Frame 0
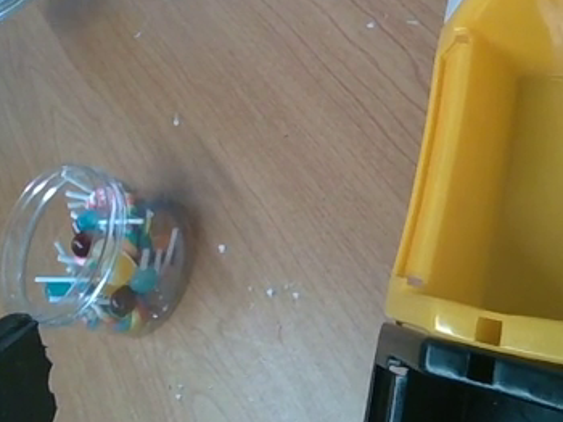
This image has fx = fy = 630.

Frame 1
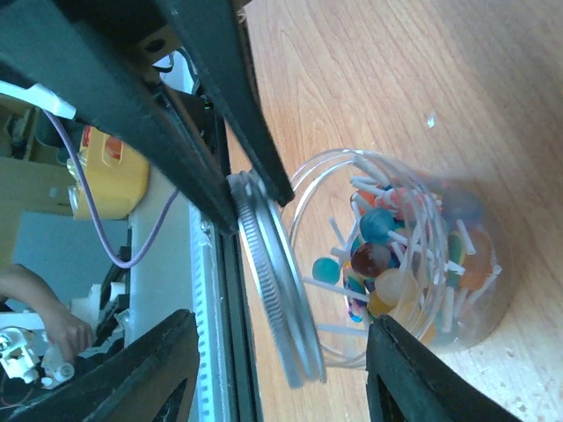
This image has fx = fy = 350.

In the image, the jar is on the right.
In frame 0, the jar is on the left.
